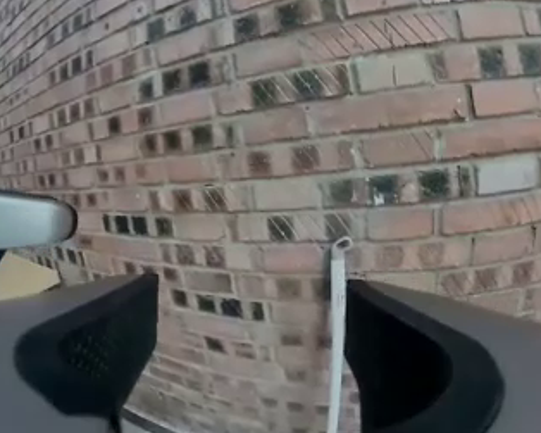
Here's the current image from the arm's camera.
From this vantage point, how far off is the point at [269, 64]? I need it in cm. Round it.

~38 centimetres.

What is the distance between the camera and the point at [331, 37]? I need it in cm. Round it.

~34 centimetres.

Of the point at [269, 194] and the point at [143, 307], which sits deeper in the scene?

The point at [269, 194].

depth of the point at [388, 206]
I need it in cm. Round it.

~41 centimetres.

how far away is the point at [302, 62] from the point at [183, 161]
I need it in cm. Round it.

~29 centimetres.

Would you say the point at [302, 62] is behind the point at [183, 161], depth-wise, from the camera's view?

No.

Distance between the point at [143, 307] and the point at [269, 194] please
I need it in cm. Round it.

~38 centimetres.

